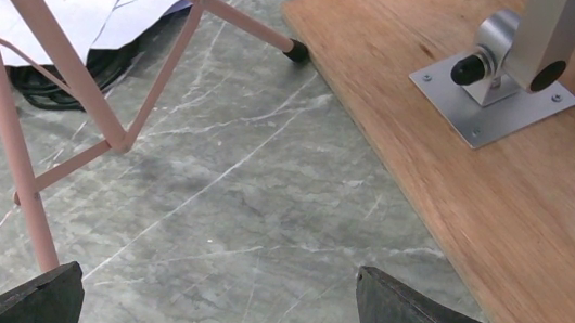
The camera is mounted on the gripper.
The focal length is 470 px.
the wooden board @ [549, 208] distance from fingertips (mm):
318
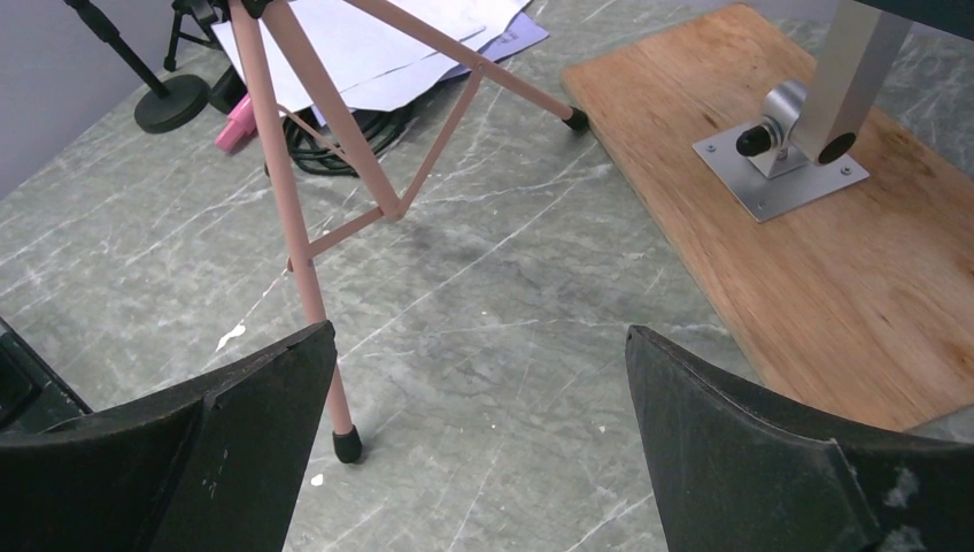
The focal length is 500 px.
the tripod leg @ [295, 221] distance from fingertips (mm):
206
